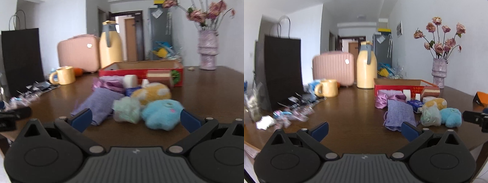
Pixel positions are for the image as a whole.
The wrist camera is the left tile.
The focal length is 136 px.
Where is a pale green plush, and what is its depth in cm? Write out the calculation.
Position in the image: (126, 110)
Edges: (112, 108), (140, 111)
Size in pixels = √((140 - 112)² + (111 - 108)²) = 28 px
True size ≈ 6.1 cm
Distance = focal length · true size / size in pixels = 136 · 6.1 / 28 = 29.6 cm
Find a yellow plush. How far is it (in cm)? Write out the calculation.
Position in the image: (152, 93)
Edges: (134, 97), (169, 88)
Size in pixels = √((169 - 134)² + (97 - 88)²) = 36 px
True size ≈ 8.8 cm
Distance = focal length · true size / size in pixels = 136 · 8.8 / 36 = 33.2 cm
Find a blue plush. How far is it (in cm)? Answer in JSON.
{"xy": [162, 113], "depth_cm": 26.1}
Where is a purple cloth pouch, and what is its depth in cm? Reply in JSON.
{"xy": [100, 103], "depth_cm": 33.1}
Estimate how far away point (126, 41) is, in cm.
527.9
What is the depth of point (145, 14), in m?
4.646
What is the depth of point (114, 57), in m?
0.761
